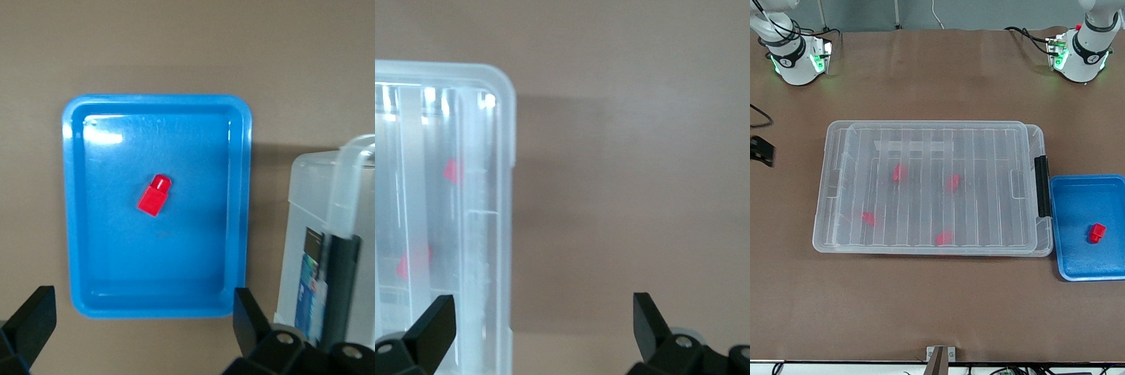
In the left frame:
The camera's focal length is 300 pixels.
How much more must the gripper move forward for its fingers to be level with the red block at (155, 194), in meters? Leave out the unit.
0.27
In the direction the gripper is pointing, how far off is the blue tray at (77, 235), in meters? Leave out the unit.
0.28
Operator check: the blue tray at (77, 235) left or right of TCP?
left
wrist camera vertical offset from the gripper's centerline to the red block at (155, 194)
Give it in meters.
up 0.03
